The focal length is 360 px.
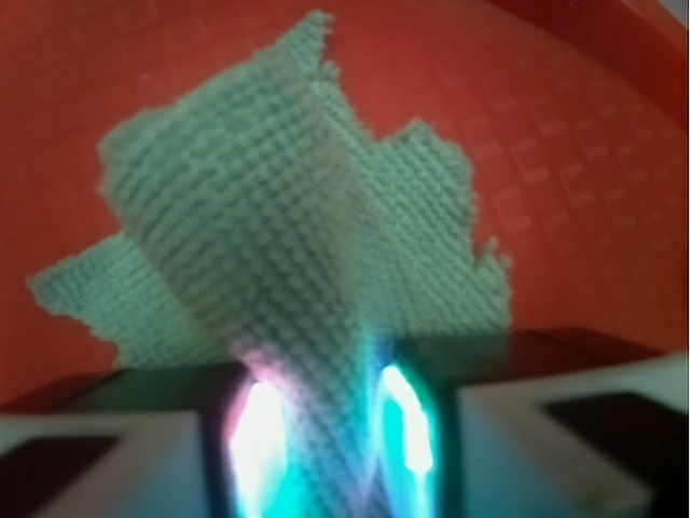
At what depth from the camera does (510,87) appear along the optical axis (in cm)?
7.9

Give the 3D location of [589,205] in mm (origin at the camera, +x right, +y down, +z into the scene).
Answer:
(61, -14, 80)

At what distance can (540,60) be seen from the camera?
0.079m

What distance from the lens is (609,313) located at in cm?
8.0

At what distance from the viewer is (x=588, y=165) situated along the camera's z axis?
0.079 metres

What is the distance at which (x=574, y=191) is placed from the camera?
79 mm

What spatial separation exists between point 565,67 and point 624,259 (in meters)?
0.048

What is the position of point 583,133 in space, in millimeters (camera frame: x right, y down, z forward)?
(60, -31, 79)

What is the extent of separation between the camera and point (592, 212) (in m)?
0.080

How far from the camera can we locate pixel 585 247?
3.13 inches

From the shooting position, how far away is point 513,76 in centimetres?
7.9

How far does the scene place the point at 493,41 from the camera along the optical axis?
78 mm

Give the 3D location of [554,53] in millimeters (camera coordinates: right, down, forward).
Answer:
(54, -50, 78)
